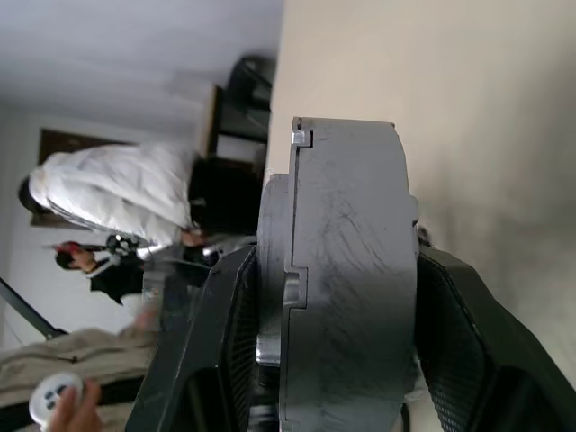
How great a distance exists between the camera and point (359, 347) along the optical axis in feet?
0.246

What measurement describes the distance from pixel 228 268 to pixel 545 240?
0.540 ft

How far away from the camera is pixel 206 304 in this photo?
6.8 centimetres

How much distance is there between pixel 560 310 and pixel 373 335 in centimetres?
13.7

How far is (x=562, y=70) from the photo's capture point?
0.168 meters

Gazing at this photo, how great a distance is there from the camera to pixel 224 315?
65 mm

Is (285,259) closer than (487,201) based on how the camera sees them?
Yes

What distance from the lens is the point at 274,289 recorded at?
8.3 cm

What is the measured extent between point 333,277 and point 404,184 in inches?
1.12

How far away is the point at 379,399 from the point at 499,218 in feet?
0.509

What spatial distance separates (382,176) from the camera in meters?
0.083

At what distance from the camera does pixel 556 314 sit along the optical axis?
0.159 meters

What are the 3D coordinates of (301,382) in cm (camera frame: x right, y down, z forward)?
(0.4, 3.6, 7.8)

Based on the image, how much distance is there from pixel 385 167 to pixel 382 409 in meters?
0.056

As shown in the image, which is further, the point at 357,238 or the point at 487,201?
the point at 487,201

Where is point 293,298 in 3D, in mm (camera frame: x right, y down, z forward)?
(2, 17, 74)

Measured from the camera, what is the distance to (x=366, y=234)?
0.251 feet

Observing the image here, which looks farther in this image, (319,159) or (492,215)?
(492,215)

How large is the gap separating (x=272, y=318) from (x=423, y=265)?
0.038 m

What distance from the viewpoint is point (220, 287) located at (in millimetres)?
73

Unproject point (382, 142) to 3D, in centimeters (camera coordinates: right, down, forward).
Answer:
(2.5, -1.9, 8.9)
